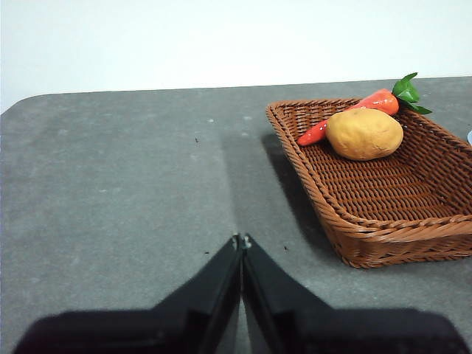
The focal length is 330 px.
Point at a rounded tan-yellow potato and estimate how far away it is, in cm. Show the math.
Pixel: (363, 134)
Endpoints: (364, 108), (364, 160)
Size in the image = 160 - 108 = 52 px
Physical size: about 6.5 cm
Distance = focal length * physical size / size in the image = 330 * 6.5 / 52 = 41.2 cm
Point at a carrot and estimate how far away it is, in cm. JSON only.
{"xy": [386, 101], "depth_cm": 45.0}
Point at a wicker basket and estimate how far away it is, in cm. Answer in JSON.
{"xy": [399, 208], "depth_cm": 34.7}
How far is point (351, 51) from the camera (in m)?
0.751
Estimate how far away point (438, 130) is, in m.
0.391
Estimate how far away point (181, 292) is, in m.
0.087
